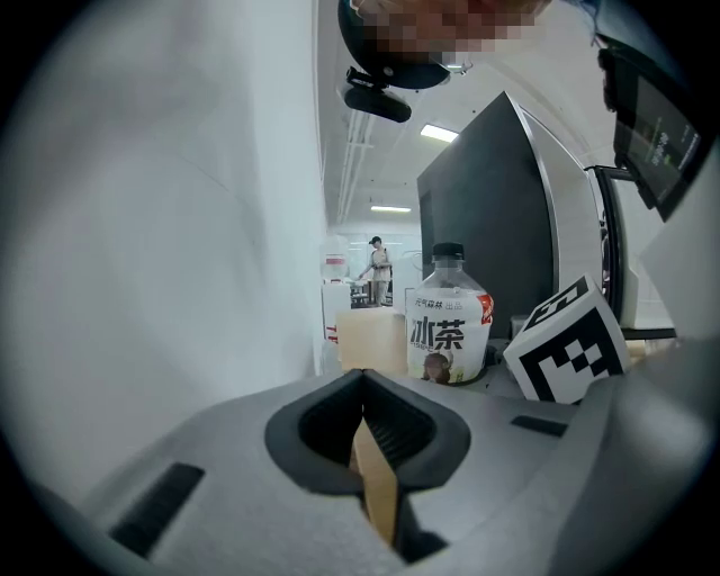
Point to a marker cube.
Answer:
(567, 353)

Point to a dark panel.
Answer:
[483,219]

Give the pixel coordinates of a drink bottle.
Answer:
(447, 317)

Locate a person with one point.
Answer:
(380, 258)

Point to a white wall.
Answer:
(169, 248)

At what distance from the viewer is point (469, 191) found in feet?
0.88
